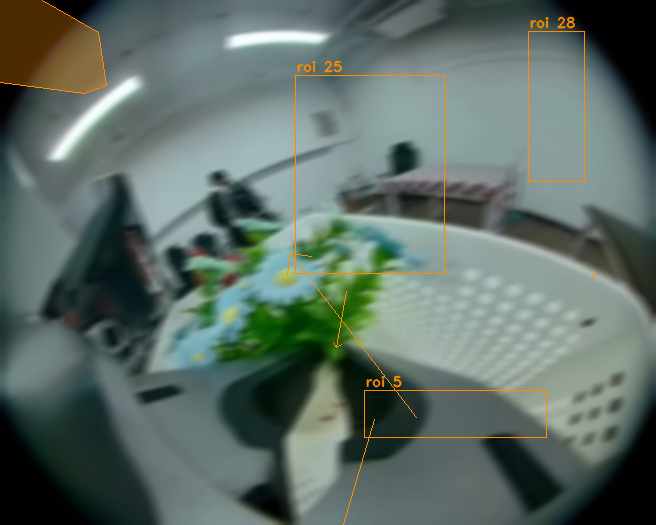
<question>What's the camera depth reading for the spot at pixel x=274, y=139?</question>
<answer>Close to 232 centimeters.</answer>
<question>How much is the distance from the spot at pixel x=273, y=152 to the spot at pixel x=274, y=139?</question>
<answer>My estimate is 24 centimeters.</answer>
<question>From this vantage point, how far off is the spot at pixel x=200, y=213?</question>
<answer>Around 217 centimeters.</answer>
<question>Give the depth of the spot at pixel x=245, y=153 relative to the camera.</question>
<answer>The camera is 218 centimeters from the spot at pixel x=245, y=153.</answer>
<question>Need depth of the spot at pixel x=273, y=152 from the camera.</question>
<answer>Maybe 241 centimeters.</answer>
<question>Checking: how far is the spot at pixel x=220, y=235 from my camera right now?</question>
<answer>246 centimeters or so.</answer>
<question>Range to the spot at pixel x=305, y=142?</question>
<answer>Maybe 262 centimeters.</answer>
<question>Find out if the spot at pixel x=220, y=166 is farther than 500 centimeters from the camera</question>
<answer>no</answer>
